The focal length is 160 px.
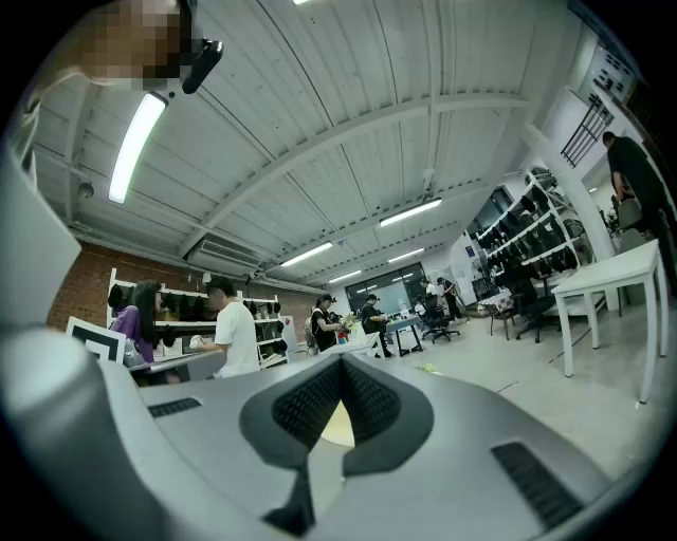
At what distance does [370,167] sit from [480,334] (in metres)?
3.558

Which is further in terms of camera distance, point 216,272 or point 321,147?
point 216,272

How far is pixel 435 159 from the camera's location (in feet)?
6.391

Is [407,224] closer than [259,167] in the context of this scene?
No

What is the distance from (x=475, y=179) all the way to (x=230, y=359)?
4701 mm

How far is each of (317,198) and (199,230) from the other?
1886 mm

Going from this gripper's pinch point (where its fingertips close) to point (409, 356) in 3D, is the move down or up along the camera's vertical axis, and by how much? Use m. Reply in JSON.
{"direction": "down", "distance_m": 1.570}

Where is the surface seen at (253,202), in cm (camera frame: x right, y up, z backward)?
(-126.8, 104.8, -199.6)

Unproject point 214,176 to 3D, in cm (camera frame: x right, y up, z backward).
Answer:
(-150.6, 116.4, -140.5)

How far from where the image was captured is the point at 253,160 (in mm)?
1426

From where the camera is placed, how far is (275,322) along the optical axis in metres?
3.325

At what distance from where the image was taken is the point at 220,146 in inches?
44.13

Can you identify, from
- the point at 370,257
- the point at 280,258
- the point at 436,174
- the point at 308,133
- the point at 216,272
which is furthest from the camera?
the point at 370,257

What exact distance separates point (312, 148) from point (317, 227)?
5.788 feet

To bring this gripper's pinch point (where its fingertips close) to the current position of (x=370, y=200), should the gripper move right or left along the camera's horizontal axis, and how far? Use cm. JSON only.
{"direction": "right", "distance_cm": 51.5}

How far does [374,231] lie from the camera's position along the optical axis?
12.434 ft

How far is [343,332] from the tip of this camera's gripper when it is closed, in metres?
2.103

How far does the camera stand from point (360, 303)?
5004mm

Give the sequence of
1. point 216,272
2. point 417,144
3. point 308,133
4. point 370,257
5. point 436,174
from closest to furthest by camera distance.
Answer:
1. point 308,133
2. point 417,144
3. point 436,174
4. point 216,272
5. point 370,257

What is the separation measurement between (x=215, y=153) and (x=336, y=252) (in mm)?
3479

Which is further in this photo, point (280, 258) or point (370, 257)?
point (370, 257)

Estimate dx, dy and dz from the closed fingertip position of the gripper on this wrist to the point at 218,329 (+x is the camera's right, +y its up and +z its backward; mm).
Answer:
(-886, -335, -848)

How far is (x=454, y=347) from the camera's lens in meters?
2.469

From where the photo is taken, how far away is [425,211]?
11.106 feet

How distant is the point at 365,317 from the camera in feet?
10.720

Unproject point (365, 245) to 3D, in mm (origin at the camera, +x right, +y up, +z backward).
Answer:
(660, 844, -4436)

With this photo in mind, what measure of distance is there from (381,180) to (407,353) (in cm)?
336.7
